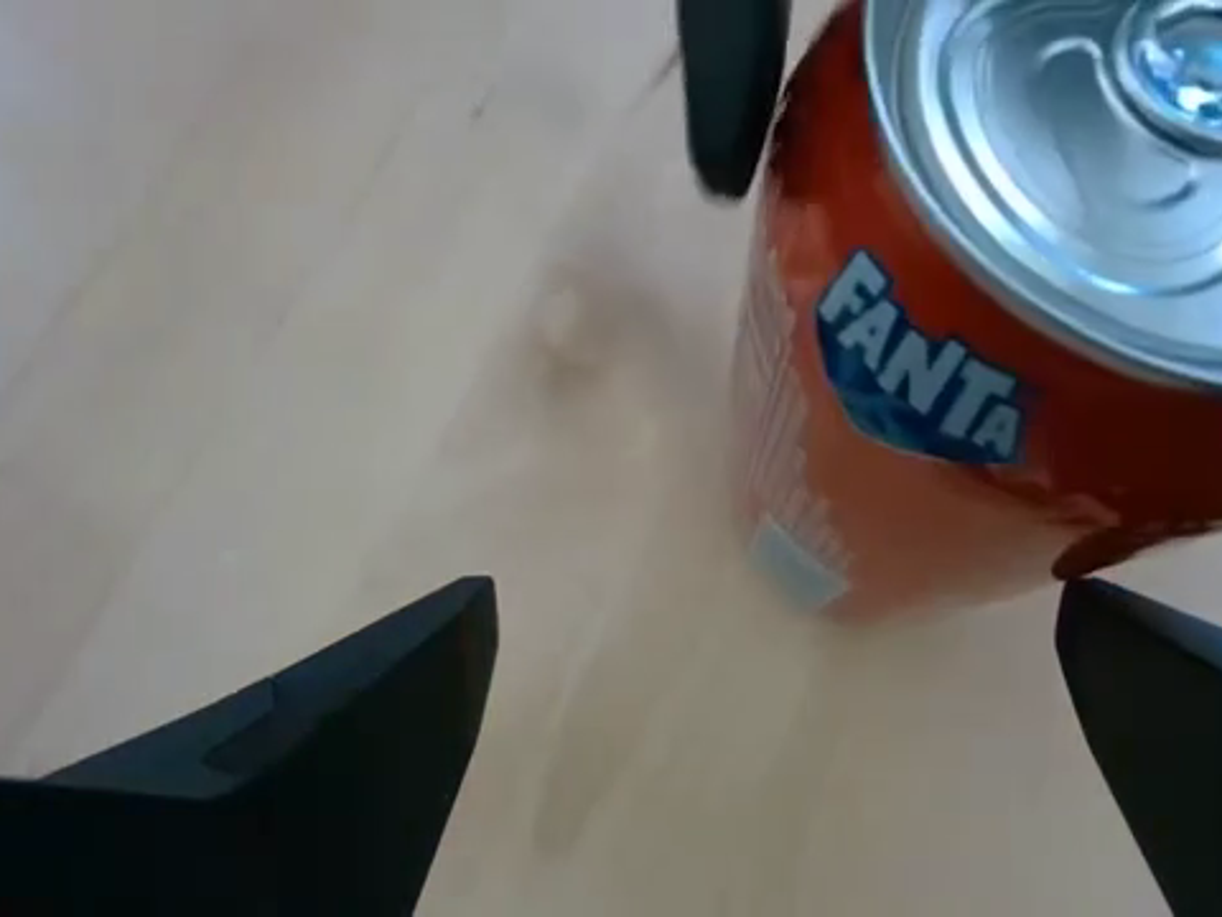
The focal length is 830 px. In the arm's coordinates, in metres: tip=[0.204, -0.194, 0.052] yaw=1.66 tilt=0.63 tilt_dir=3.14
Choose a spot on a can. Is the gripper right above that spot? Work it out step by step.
Can: pixel (1019, 332)
Spot straight below the gripper: (722, 643)
Offset right in the image ≈ 0.015 m
Offset up in the image ≈ 0.017 m
Image right, in the arm's axes = (cos(yaw), sin(yaw)) = (cos(1.66), sin(1.66)) = (-0.089, 0.996)
Image up, in the arm's axes = (-sin(yaw), cos(yaw)) = (-0.996, -0.089)
Move = offset right * image right + offset up * image up = 0.015 * (-0.089, 0.996) + 0.017 * (-0.996, -0.089) = (-0.018, 0.013) m
Target = tip + move = (0.204, -0.194) + (-0.018, 0.013) = (0.186, -0.181) m
Distance to move = sqrt((-0.018)^2 + 0.013^2) = 0.022 m
Lined up (within 0.02 m)? 0.022 >= 0.02, so no
